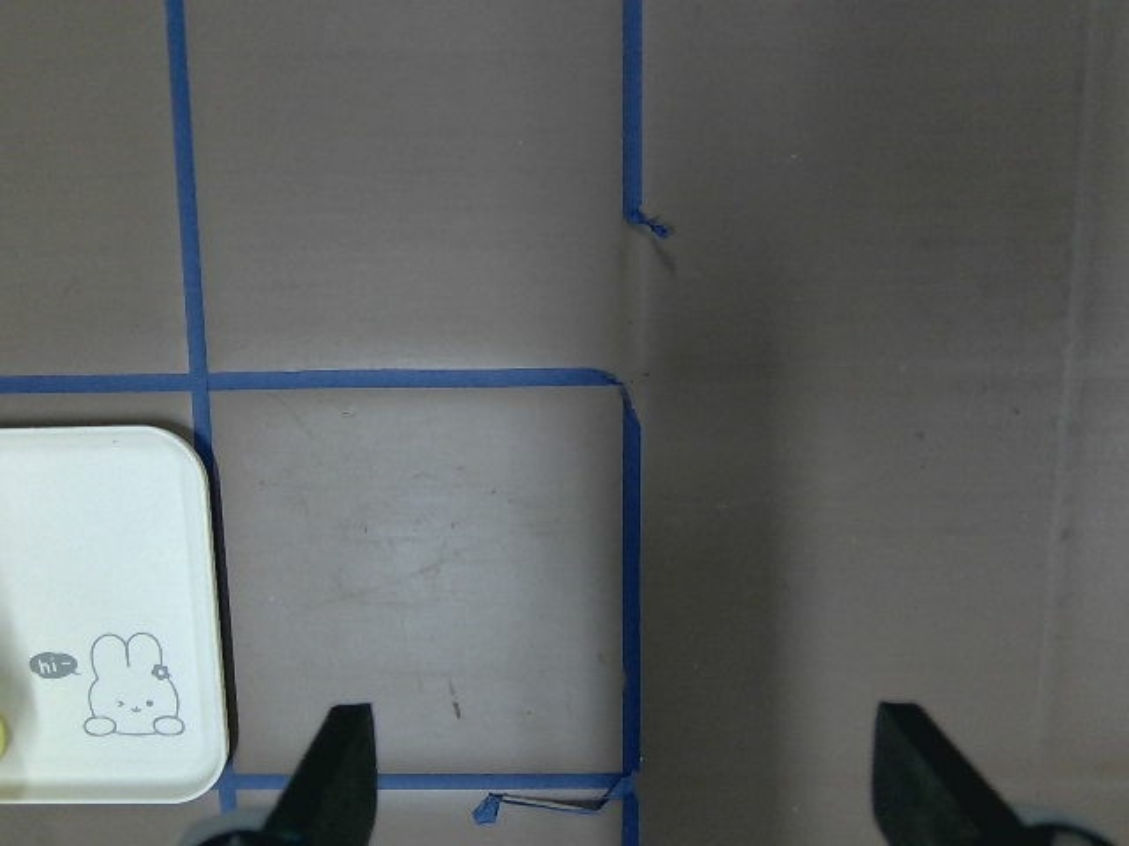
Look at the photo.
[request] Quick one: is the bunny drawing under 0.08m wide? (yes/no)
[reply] Yes
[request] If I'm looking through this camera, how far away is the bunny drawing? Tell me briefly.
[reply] It's roughly 0.479m from the lens.
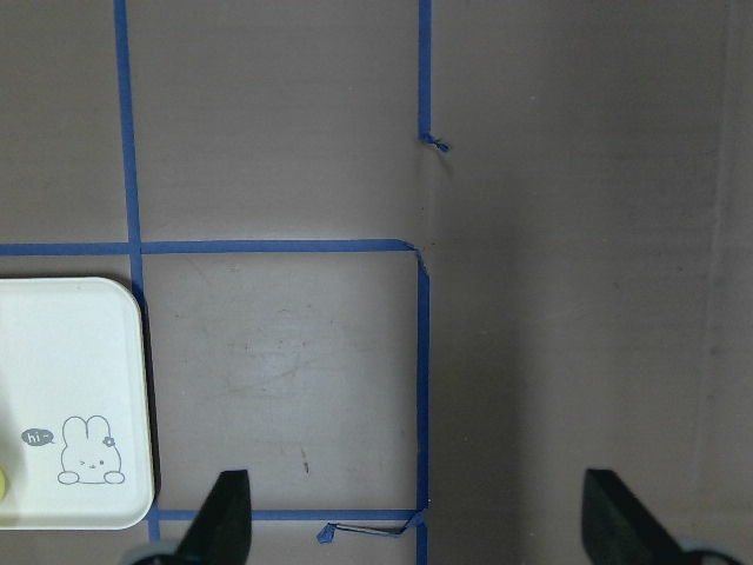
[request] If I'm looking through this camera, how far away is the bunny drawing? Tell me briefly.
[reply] It's roughly 0.479m from the lens.
